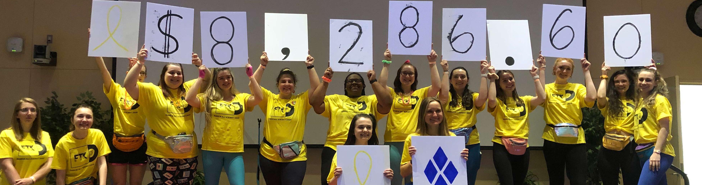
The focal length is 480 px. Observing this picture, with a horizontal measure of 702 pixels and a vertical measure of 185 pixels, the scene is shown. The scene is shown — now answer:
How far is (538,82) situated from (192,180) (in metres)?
2.86

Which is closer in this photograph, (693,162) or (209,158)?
(209,158)

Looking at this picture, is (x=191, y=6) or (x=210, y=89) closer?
(x=210, y=89)

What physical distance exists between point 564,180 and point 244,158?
10.3 ft

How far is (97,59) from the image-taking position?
3498 mm

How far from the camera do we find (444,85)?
371 centimetres

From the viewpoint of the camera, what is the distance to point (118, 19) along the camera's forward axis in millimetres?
3506

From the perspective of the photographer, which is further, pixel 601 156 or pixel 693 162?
pixel 693 162

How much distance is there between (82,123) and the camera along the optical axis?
329cm

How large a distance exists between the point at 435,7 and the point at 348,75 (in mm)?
1222

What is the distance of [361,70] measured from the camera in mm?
3699

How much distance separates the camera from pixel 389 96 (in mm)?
3617

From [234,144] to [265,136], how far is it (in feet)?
0.76

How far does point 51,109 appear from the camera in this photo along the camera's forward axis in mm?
4800

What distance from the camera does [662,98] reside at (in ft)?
11.3

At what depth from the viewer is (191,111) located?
3.57 metres

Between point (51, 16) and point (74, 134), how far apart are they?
2494mm

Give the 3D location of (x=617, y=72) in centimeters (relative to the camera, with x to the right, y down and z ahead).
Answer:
(212, -16, 385)

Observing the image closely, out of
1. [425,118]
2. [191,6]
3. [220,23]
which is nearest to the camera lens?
[425,118]

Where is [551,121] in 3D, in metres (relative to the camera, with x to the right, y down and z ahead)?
(1.57, 0.23, 3.80)

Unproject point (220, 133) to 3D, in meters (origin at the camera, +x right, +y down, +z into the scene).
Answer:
(-0.93, 0.29, 3.44)

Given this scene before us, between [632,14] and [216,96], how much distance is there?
4.78 meters

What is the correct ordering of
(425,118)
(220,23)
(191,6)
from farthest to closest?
1. (191,6)
2. (220,23)
3. (425,118)
